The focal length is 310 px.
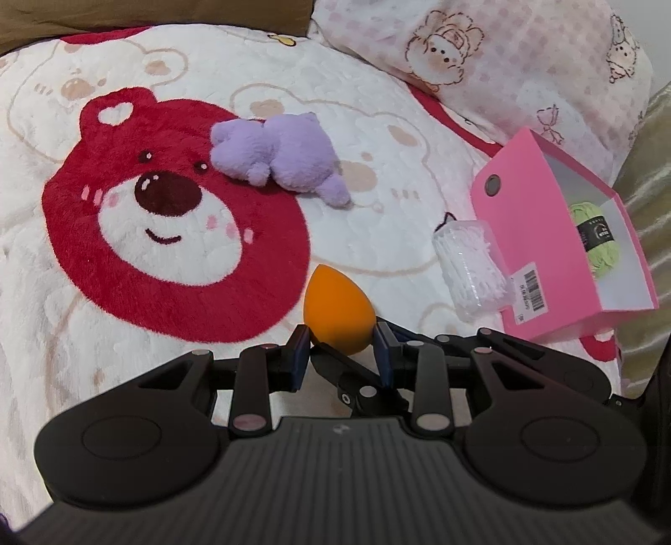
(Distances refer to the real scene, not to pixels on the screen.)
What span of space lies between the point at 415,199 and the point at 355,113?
119 mm

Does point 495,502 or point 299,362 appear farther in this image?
point 299,362

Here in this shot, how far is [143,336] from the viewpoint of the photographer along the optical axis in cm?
15.8

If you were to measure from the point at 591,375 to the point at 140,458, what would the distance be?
0.18 meters

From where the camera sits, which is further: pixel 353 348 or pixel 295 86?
pixel 295 86

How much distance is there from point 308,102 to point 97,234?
0.24m

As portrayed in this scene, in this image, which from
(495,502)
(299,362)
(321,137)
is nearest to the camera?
(495,502)

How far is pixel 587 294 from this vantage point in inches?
7.41

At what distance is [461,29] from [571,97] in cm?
21.8

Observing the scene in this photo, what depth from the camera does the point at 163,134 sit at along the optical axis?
8.69 inches

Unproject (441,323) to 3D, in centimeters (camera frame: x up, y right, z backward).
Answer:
(-5.4, 8.7, -25.1)

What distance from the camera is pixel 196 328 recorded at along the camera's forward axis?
0.579 ft

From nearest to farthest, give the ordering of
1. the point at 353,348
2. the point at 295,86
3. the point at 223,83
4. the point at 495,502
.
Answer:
the point at 495,502 < the point at 353,348 < the point at 223,83 < the point at 295,86

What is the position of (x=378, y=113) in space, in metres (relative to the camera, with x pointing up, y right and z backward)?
(0.169, 0.047, -0.337)

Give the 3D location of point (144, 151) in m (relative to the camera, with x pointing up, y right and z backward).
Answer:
(0.087, -0.158, -0.208)

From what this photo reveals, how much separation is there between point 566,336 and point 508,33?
1.336ft

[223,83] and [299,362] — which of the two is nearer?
[299,362]

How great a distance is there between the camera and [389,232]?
273mm

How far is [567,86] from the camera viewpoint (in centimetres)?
34.2

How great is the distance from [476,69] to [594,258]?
0.32 metres

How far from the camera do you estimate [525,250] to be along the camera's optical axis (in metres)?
0.26

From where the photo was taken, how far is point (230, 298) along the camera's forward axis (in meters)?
0.20

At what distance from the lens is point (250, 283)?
0.675 ft
